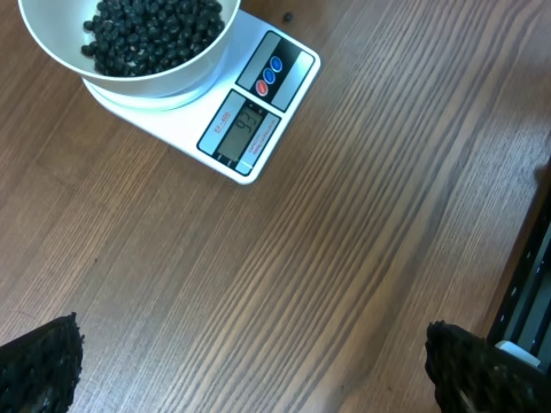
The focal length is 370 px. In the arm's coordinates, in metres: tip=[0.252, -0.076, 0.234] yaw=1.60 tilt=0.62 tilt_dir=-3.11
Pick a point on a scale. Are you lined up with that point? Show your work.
Scale: at (222, 119)
Going straight down, the gripper lands at: (259, 290)
Offset right in the image ≈ -0.038 m
Offset up in the image ≈ 0.154 m
Image right, in the arm's axes = (cos(yaw), sin(yaw)) = (cos(1.60), sin(1.60)) = (-0.029, 1.000)
Image up, in the arm's axes = (-sin(yaw), cos(yaw)) = (-1.000, -0.029)
Move = offset right · image right + offset up · image up = -0.038 · (-0.029, 1.000) + 0.154 · (-1.000, -0.029) = (-0.153, -0.042) m
Goal = tip + move = (0.252, -0.076) + (-0.153, -0.042) = (0.099, -0.118) m
Length of the move = √((-0.153)² + (-0.042)²) = 0.159 m
Lined up (within 0.02 m)? 0.159 ≥ 0.02, so no
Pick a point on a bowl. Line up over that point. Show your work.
Bowl: at (53, 17)
Going straight down, the gripper lands at: (259, 290)
Offset right in the image ≈ -0.169 m
Offset up in the image ≈ 0.215 m
Image right, in the arm's axes = (cos(yaw), sin(yaw)) = (cos(1.60), sin(1.60)) = (-0.029, 1.000)
Image up, in the arm's axes = (-sin(yaw), cos(yaw)) = (-1.000, -0.029)
Move = offset right · image right + offset up · image up = -0.169 · (-0.029, 1.000) + 0.215 · (-1.000, -0.029) = (-0.210, -0.175) m
Goal = tip + move = (0.252, -0.076) + (-0.210, -0.175) = (0.042, -0.251) m
Length of the move = √((-0.210)² + (-0.175)²) = 0.273 m
Already lined up (within 0.02 m)? 0.273 ≥ 0.02, so no
